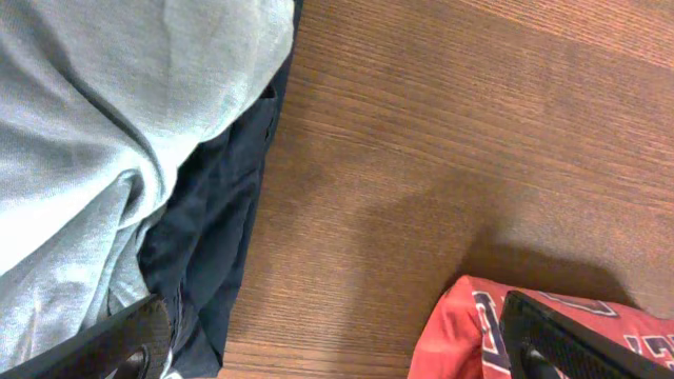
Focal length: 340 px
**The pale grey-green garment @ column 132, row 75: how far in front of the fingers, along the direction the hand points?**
2.0in

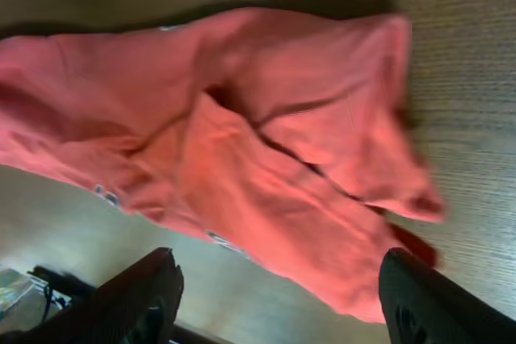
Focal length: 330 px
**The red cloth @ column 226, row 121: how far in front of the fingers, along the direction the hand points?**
5.5in

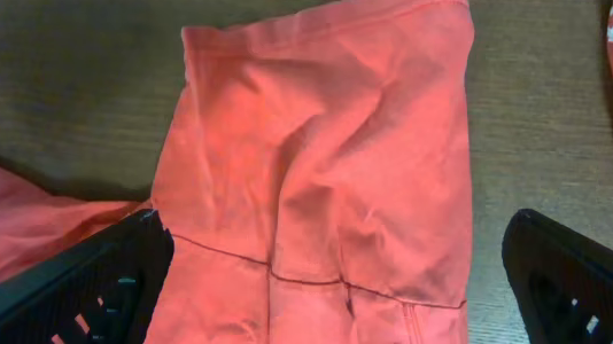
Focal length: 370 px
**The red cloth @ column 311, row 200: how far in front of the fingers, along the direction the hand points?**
4.3in

